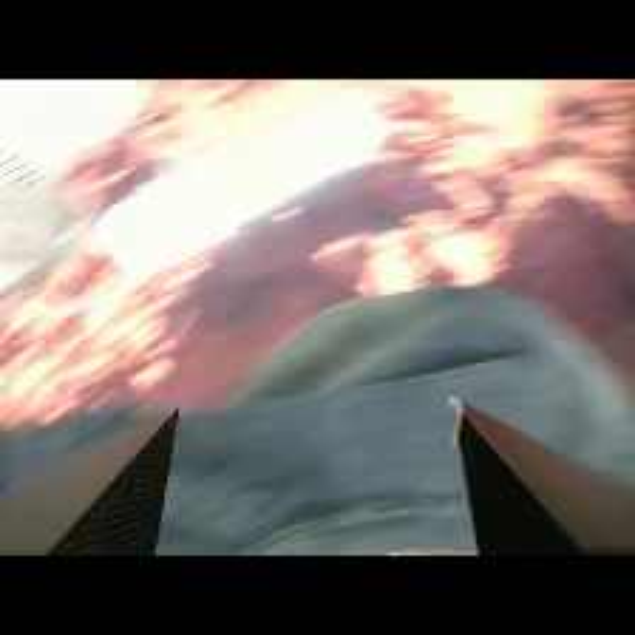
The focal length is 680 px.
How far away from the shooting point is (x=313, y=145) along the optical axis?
1.352 ft

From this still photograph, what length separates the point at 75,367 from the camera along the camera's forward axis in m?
0.38

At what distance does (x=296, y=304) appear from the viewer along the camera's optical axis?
0.39 meters

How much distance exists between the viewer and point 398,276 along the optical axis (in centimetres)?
40.0

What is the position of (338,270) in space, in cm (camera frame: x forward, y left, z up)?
(39.9, -2.5, 3.4)

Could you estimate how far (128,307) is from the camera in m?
0.39

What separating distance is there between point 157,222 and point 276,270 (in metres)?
0.07

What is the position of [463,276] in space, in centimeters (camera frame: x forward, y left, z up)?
(40.2, -9.8, 3.1)

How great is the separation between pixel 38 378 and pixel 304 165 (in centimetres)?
19.7

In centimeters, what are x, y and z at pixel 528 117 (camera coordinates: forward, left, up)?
(42.4, -14.5, 13.1)

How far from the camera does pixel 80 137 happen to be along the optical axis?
0.40m

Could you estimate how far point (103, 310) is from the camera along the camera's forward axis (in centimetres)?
38.6

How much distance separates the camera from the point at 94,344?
382 millimetres

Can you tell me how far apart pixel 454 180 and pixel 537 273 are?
75 millimetres

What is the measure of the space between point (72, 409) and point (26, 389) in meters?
0.03

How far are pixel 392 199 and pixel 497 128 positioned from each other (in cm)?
8.2

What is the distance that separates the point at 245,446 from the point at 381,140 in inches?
7.95

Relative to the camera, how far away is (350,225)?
0.40 m
